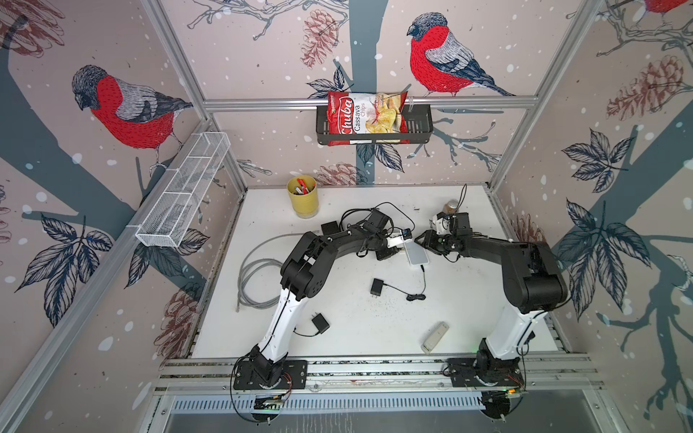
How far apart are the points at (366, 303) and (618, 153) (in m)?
0.809
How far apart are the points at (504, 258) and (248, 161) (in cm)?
105.0
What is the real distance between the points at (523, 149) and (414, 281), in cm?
69.5
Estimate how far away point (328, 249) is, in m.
0.594
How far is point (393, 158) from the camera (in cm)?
118.0
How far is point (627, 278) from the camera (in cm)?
65.5
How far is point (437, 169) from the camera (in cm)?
122.0
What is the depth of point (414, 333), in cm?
81.8
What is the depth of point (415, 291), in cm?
90.7
